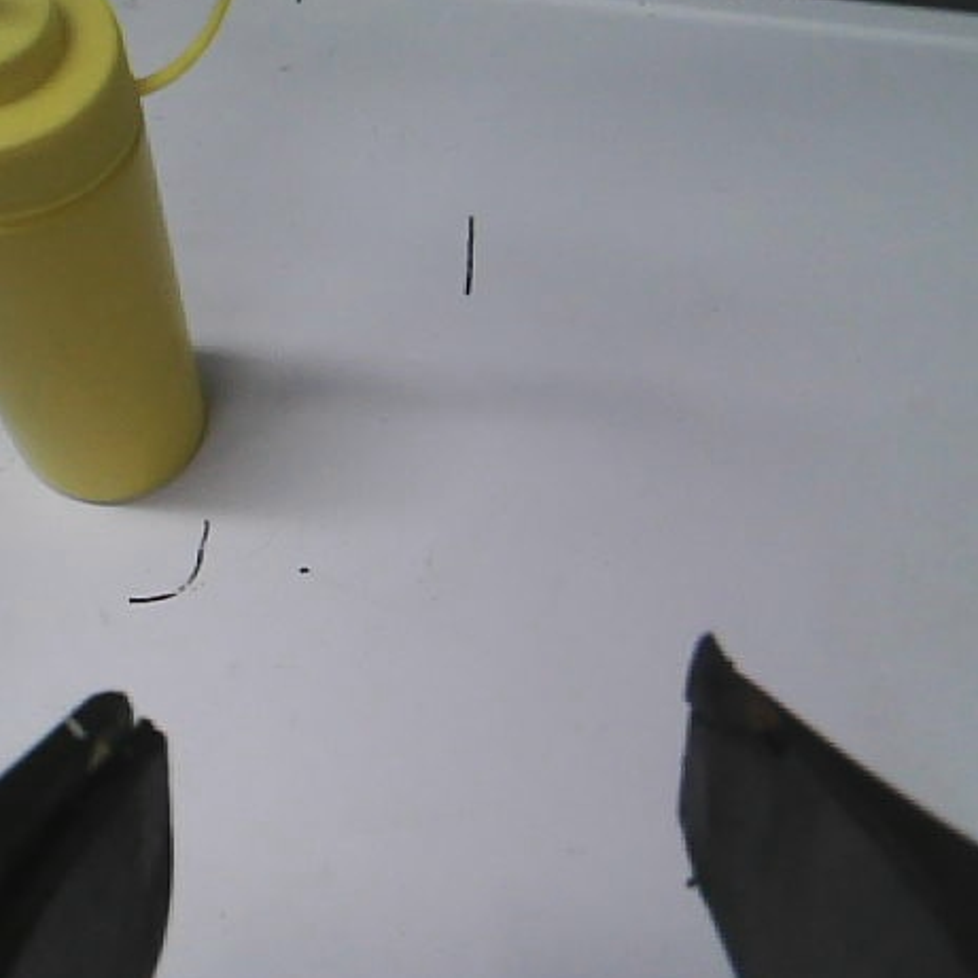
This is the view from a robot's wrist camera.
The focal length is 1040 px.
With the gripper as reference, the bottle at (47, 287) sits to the left.
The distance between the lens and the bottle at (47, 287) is 0.246 meters.
